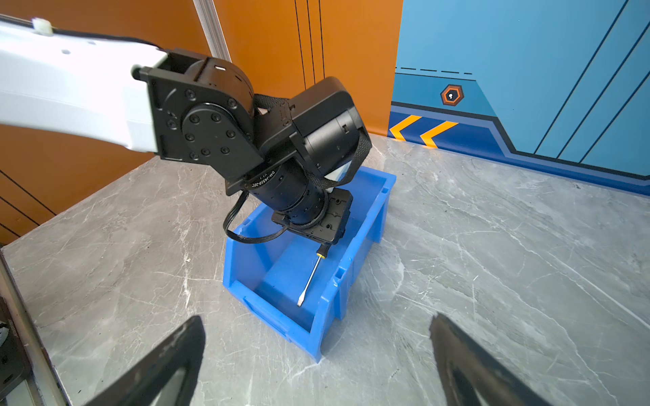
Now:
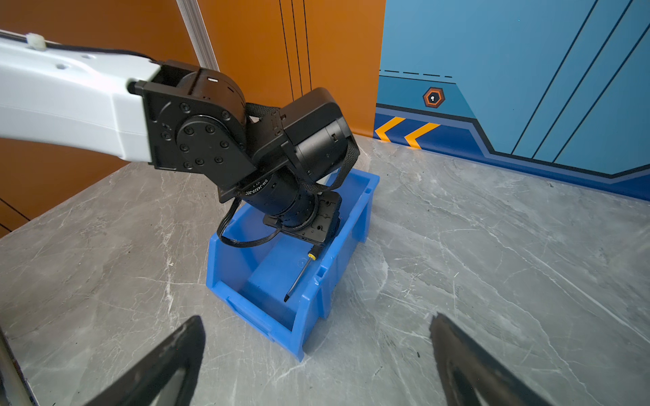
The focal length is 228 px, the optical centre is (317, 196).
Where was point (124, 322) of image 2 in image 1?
[144, 315]
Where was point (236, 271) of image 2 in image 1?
[252, 270]
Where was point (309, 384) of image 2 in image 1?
[324, 384]
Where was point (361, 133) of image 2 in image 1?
[375, 132]
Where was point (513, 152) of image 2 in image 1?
[536, 152]
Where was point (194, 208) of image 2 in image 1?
[210, 206]
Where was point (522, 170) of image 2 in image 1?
[546, 170]
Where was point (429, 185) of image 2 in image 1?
[447, 185]
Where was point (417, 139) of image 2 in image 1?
[434, 138]
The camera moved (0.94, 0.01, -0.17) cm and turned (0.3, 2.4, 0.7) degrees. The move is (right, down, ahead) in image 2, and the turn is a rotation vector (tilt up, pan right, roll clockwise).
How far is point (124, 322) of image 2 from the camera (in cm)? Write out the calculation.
In image 1: (144, 315)
Lens distortion: small, but non-square pixels can throw off triangulation
Depth ~ 33.9 cm
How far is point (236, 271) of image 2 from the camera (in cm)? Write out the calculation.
In image 1: (252, 270)
Lens distortion: small
Corrected for the turn = (252, 270) rotated by (-0.3, -2.4, -0.7) degrees = (242, 273)
Shift in x = 242 - 236 = 6 px, too small to triangulate
Depth ~ 33.6 cm
